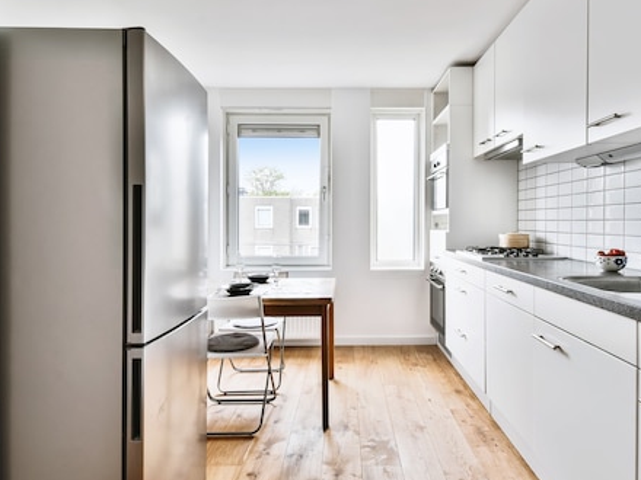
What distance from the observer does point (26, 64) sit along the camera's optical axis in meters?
1.28

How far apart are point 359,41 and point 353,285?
2.24m

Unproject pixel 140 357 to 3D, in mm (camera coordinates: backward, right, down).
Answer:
(-1327, -563, 368)

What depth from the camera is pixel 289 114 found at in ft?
13.9

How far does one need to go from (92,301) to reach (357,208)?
10.1 ft

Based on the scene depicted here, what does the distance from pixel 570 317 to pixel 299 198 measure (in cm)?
306

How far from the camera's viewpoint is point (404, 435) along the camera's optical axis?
2.41m

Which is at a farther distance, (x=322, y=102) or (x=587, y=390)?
(x=322, y=102)

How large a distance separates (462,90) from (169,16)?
7.58ft

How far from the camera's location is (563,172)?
2614 mm

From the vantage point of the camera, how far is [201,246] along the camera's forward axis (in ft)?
5.94

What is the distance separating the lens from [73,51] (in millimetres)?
1290

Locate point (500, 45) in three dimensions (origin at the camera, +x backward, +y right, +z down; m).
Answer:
(-2.78, 1.24, -1.34)

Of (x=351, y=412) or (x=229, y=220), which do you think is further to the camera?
(x=229, y=220)

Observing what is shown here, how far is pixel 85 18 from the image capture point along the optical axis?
7.75 ft

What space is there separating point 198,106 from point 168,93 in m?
0.31

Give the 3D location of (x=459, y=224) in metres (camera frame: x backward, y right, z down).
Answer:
(-3.38, 1.16, -0.13)

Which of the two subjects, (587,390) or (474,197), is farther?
(474,197)

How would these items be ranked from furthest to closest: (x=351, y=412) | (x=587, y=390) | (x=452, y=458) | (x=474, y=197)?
(x=474, y=197) → (x=351, y=412) → (x=452, y=458) → (x=587, y=390)

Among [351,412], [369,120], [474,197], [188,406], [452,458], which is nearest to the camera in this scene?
[188,406]

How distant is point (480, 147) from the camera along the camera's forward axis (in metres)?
3.21

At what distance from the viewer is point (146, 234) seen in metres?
1.32

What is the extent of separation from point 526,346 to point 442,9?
207cm
